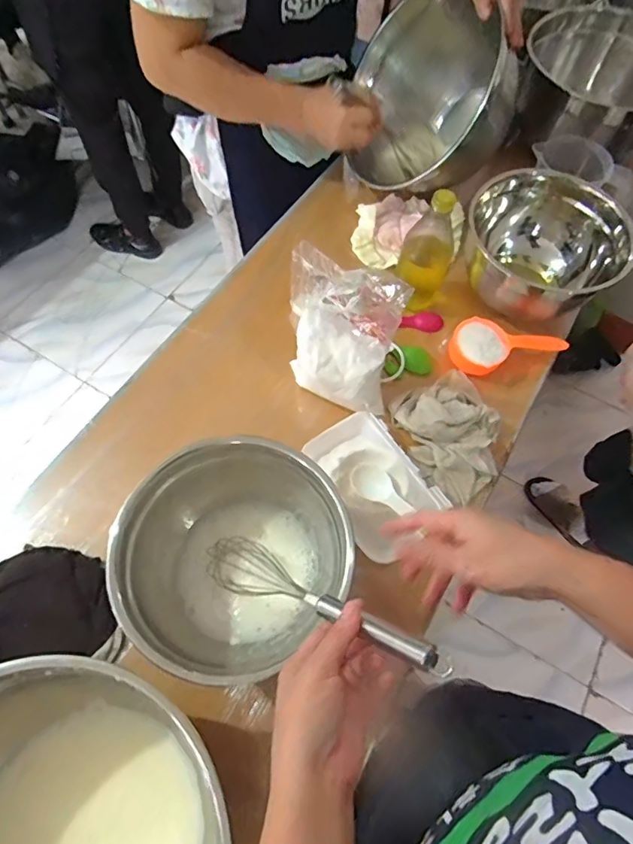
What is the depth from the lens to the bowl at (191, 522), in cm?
48.9
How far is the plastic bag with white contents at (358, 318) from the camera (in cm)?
56.8
